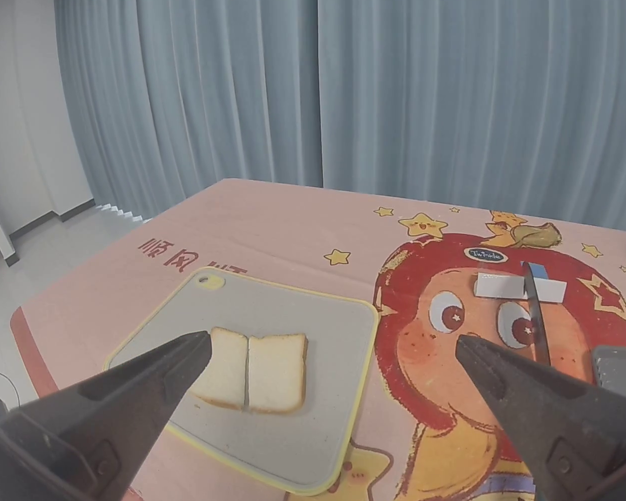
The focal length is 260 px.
sensor-to-surface at (405, 11) distance (centimetres) ... 63.7
sensor-to-surface at (331, 135) distance (centimetres) ... 95.7
sensor-to-surface at (256, 161) distance (centimetres) ... 125.8
